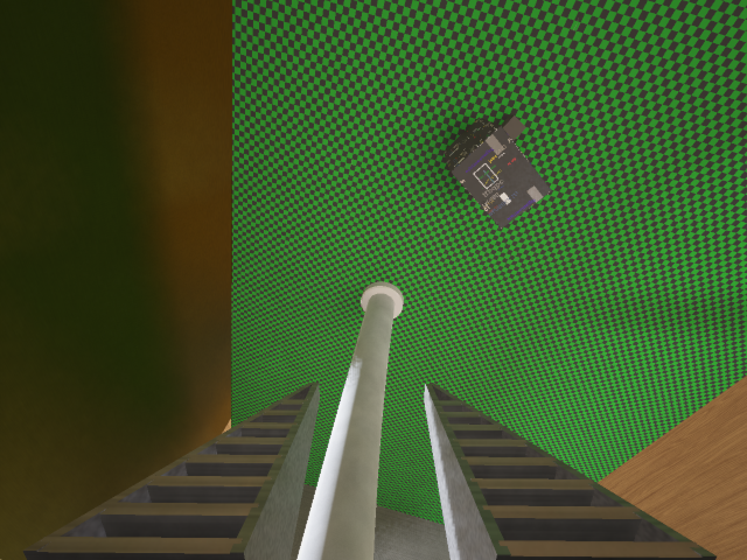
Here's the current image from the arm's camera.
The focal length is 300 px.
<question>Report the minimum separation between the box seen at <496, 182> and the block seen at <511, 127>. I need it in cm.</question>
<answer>0.8</answer>
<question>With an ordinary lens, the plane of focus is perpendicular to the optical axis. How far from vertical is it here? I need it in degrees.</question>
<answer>58</answer>
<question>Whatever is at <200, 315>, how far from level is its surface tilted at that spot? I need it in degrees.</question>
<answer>90</answer>
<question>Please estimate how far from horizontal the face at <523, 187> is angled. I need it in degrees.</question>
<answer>0</answer>
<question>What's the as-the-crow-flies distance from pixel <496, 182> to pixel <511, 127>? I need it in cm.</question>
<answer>14.8</answer>
